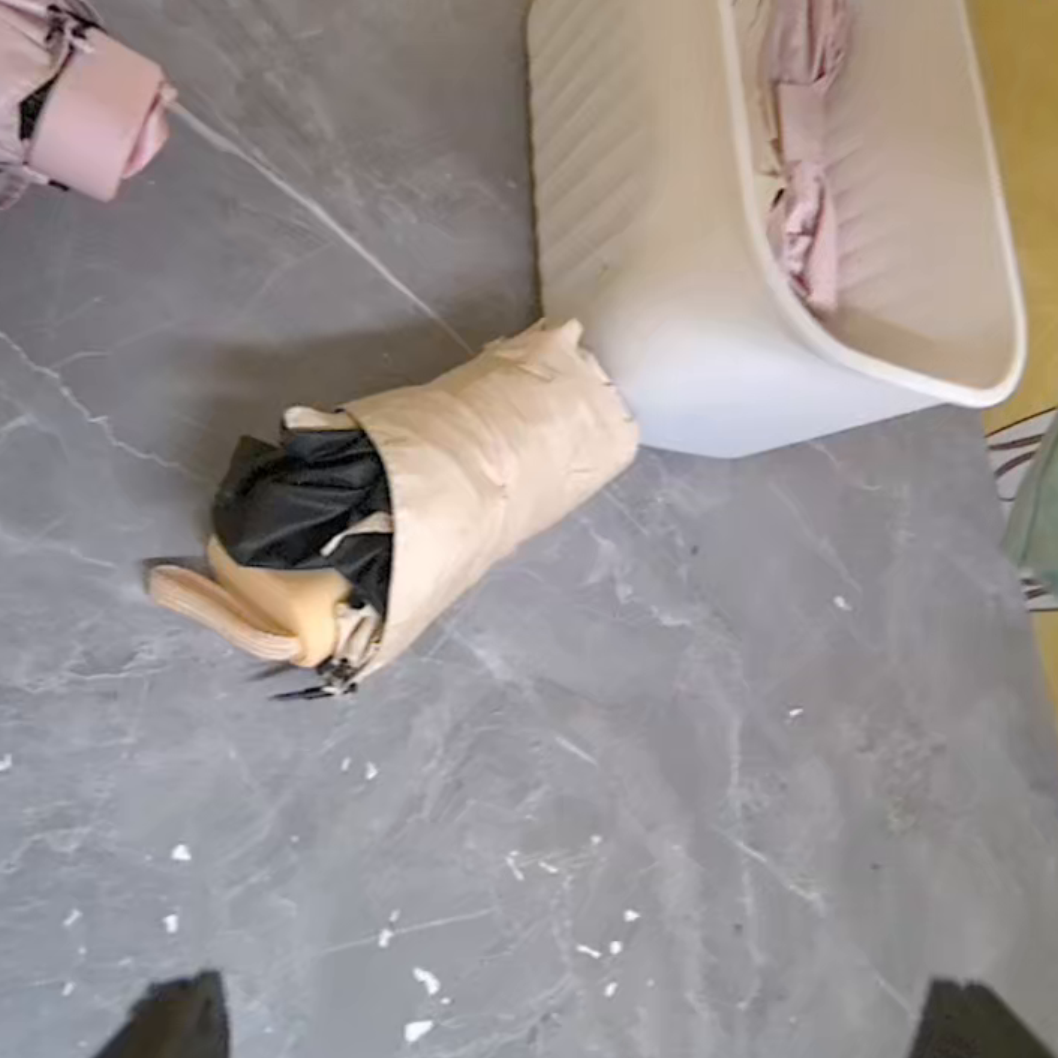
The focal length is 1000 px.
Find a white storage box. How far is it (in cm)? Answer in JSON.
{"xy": [735, 369], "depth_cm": 35.7}
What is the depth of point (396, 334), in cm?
38.8
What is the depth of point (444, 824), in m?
0.351
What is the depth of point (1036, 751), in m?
0.591
